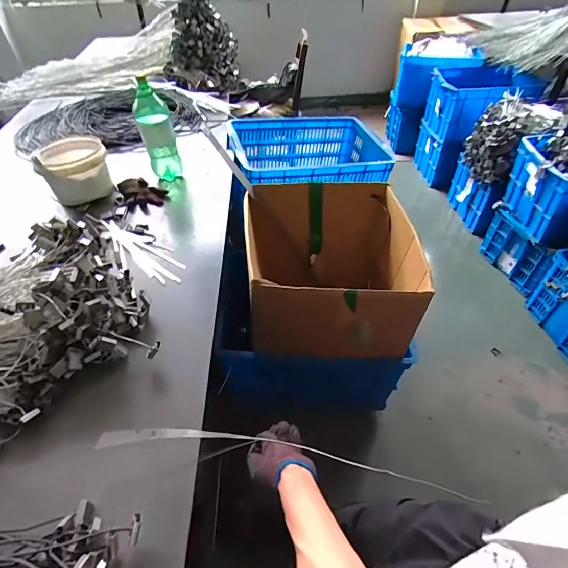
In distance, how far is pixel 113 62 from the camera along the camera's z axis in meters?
2.312

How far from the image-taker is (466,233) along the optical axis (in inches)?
93.96

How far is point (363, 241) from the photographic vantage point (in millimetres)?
1296

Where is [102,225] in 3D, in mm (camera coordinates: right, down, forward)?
(-543, -177, 1086)

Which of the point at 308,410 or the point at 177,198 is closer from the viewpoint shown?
the point at 177,198

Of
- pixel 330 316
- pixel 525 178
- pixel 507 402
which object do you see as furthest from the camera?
pixel 525 178

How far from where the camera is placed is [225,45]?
2.252 meters

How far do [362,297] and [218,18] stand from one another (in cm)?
223.1

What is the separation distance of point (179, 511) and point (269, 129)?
1.534 metres

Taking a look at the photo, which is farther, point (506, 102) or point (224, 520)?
point (506, 102)

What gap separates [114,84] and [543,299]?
2486 mm

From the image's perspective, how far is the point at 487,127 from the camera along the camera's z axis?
2114mm

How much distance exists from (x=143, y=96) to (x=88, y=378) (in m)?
0.858

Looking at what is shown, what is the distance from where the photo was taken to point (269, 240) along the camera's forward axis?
1.304m

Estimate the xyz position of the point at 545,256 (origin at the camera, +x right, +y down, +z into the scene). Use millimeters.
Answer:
(1303, -136, 1804)

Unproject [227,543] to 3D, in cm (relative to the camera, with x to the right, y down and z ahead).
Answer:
(-15.4, 70.8, 98.6)

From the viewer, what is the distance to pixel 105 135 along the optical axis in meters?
1.565

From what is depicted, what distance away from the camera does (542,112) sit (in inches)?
84.61

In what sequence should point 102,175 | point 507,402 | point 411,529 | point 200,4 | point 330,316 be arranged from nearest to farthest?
point 411,529
point 330,316
point 102,175
point 507,402
point 200,4

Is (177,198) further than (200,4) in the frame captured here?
No

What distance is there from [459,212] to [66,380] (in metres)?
2.509

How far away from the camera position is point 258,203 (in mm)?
1222

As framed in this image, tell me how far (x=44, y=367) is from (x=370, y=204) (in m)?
1.006
